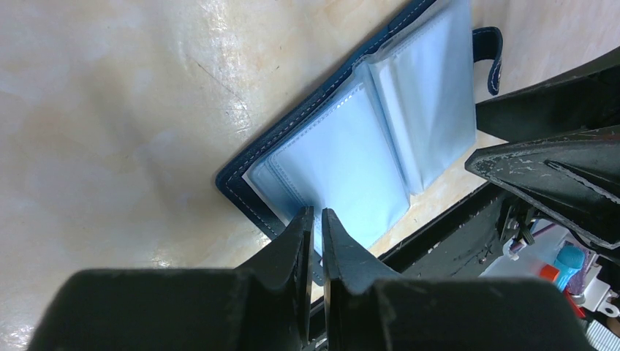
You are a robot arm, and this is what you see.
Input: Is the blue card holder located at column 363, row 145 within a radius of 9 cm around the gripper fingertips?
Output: Yes.
